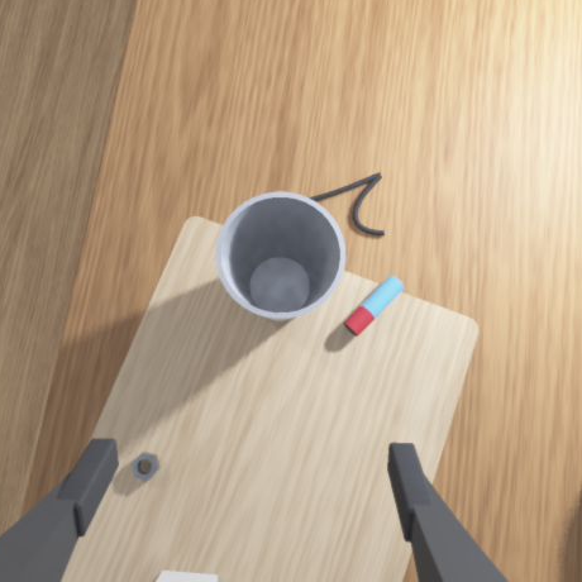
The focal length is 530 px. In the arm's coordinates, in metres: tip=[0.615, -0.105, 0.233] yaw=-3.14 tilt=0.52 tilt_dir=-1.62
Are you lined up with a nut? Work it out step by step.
Nut: at (139, 471)
Going straight down, the gripper lands at: (268, 406)
Gap right in the picture ≈ -0.087 m
Gap up in the picture ≈ -0.044 m
Picture right, in the arm's axes = (cos(yaw), sin(yaw)) = (cos(-3.14), sin(-3.14)) = (-1.000, -0.002)
Picture up, in the arm's axes = (-sin(yaw), cos(yaw)) = (0.002, -1.000)
Move = gap right · picture right + gap up · picture up = -0.087 · (-1.000, -0.002) + (-0.044) · (0.002, -1.000) = (0.087, 0.044) m
Goal = tip + move = (0.615, -0.105) + (0.087, 0.044) = (0.702, -0.061) m
Length of the move = √(0.087² + 0.044²) = 0.097 m
Lined up (within 0.02 m)? 0.097 ≥ 0.02, so no
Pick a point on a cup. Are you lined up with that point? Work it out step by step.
Cup: at (280, 254)
Going straight down, the gripper lands at: (268, 406)
Gap right in the picture ≈ 0.006 m
Gap up in the picture ≈ 0.109 m
Picture right, in the arm's axes = (cos(yaw), sin(yaw)) = (cos(-3.14), sin(-3.14)) = (-1.000, -0.002)
Picture up, in the arm's axes = (-sin(yaw), cos(yaw)) = (0.002, -1.000)
Move = gap right · picture right + gap up · picture up = 0.006 · (-1.000, -0.002) + 0.109 · (0.002, -1.000) = (-0.006, -0.109) m
Goal = tip + move = (0.615, -0.105) + (-0.006, -0.109) = (0.609, -0.214) m
Length of the move = √((-0.006)² + (-0.109)²) = 0.109 m
Lined up (within 0.02 m)? 0.109 ≥ 0.02, so no
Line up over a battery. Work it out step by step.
Battery: at (373, 305)
Going straight down, the gripper lands at: (268, 406)
Gap right in the picture ≈ 0.074 m
Gap up in the picture ≈ 0.072 m
Picture right, in the arm's axes = (cos(yaw), sin(yaw)) = (cos(-3.14), sin(-3.14)) = (-1.000, -0.002)
Picture up, in the arm's axes = (-sin(yaw), cos(yaw)) = (0.002, -1.000)
Move = gap right · picture right + gap up · picture up = 0.074 · (-1.000, -0.002) + 0.072 · (0.002, -1.000) = (-0.074, -0.072) m
Goal = tip + move = (0.615, -0.105) + (-0.074, -0.072) = (0.541, -0.177) m
Length of the move = √((-0.074)² + (-0.072)²) = 0.103 m
Lined up before the move (within 0.02 m)? 0.103 ≥ 0.02, so no
